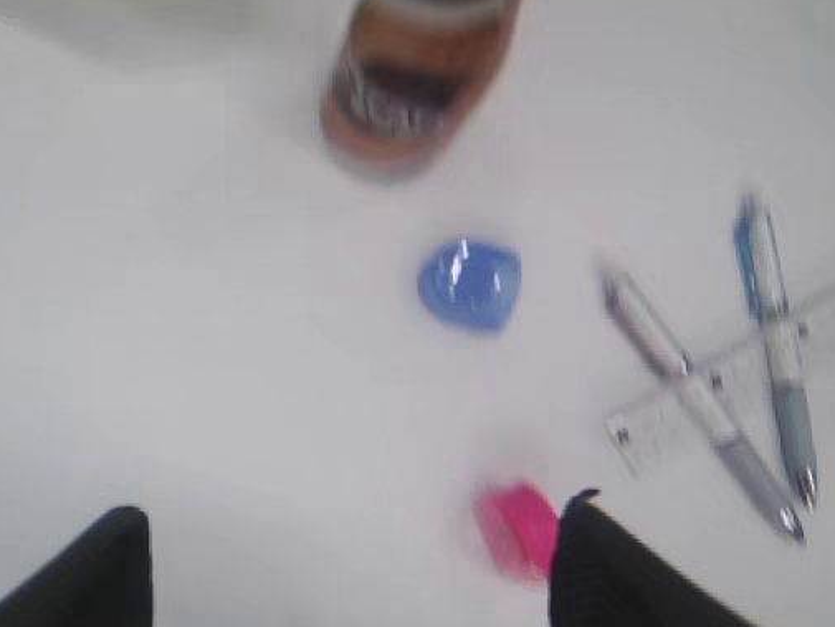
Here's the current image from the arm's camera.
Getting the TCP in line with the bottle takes 0.021 m right and 0.061 m up.
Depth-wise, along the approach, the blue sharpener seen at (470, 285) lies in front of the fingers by 0.212 m.
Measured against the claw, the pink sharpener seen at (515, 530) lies right.
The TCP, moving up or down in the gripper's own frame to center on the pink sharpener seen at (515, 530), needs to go 0.092 m down.
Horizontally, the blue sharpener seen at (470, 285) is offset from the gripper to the right.
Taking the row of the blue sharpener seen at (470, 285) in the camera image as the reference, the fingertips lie below it.
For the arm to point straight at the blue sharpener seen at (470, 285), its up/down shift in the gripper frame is 0.021 m down.
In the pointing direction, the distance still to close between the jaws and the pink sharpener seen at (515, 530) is 0.147 m.
